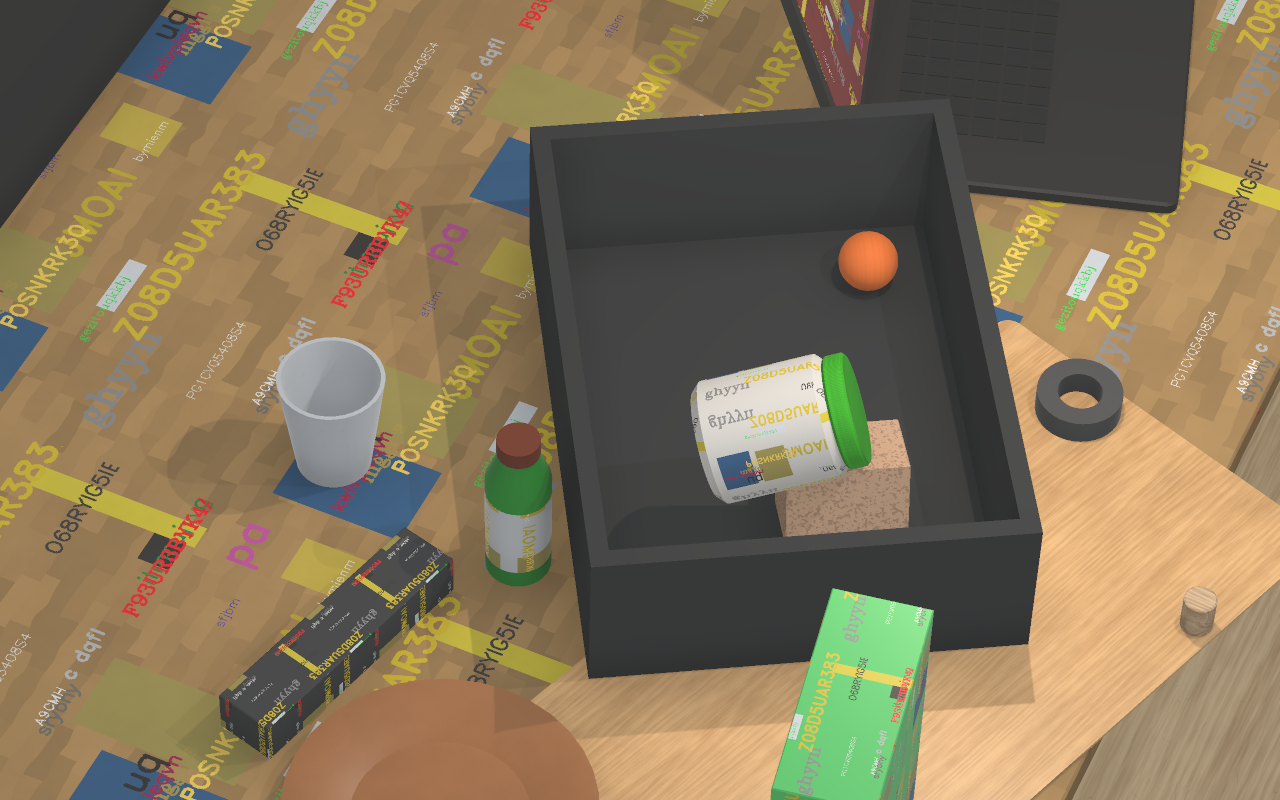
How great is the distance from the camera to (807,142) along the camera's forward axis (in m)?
3.483

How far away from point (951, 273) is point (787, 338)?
0.426 feet

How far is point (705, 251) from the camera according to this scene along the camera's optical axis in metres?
3.542

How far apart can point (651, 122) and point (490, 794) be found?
52.7 cm

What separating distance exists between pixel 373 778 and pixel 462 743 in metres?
0.065

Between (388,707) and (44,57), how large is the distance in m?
0.584

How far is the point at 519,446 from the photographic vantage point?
128.22 inches

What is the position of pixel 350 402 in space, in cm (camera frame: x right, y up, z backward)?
(-20.2, -0.2, -340.7)

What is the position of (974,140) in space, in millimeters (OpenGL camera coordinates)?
(247, 192, -3611)

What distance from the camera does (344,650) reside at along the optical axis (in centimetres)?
326.2

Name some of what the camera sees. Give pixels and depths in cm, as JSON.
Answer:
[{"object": "bottle", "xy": [518, 508], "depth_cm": 328.0}]

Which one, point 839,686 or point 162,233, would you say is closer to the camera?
point 839,686

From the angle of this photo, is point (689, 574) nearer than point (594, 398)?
Yes

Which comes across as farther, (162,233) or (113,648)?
(162,233)

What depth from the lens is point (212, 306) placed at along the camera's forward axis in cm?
350.5

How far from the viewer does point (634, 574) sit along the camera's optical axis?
3.210 metres

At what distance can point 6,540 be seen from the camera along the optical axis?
11.027 feet

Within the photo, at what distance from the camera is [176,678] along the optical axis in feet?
10.784
